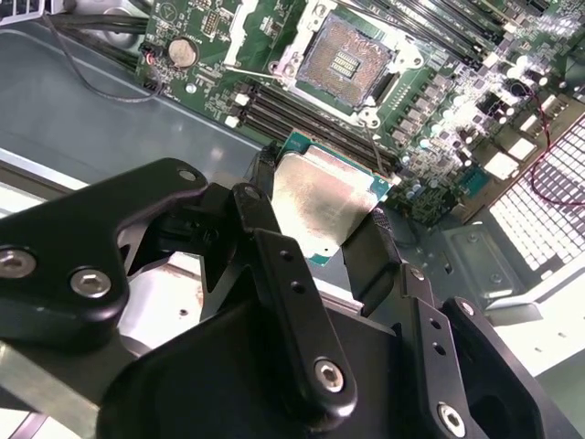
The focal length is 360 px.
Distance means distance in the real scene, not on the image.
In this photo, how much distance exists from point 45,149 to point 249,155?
14.6 centimetres

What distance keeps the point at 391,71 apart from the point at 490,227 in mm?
149

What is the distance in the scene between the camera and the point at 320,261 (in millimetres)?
165

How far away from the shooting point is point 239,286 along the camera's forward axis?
0.094 meters

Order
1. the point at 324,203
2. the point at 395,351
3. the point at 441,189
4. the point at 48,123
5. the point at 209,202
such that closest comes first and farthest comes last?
the point at 395,351, the point at 209,202, the point at 324,203, the point at 48,123, the point at 441,189

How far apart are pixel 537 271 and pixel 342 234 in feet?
0.552

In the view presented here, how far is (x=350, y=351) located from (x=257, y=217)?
45mm

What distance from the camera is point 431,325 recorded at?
0.094 m

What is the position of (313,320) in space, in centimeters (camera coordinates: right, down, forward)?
(0.4, 2.1, 7.4)

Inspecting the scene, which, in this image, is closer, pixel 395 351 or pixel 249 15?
pixel 395 351

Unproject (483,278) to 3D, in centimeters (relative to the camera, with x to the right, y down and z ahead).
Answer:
(13.7, 4.4, 25.5)

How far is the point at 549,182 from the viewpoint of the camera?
0.861 ft

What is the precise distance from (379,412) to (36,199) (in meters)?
0.185

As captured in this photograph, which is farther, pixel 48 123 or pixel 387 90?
pixel 387 90

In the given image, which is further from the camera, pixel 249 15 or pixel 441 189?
pixel 441 189

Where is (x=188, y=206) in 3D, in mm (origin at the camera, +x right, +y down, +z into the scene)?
(-30, -3, 105)

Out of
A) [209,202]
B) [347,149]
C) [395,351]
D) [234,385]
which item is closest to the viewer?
[234,385]

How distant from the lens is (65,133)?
21.0 centimetres

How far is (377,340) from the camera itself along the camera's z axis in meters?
0.089

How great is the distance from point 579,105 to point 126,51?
353 millimetres

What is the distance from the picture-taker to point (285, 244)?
0.306ft

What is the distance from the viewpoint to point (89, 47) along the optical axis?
0.289m

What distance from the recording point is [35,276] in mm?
61
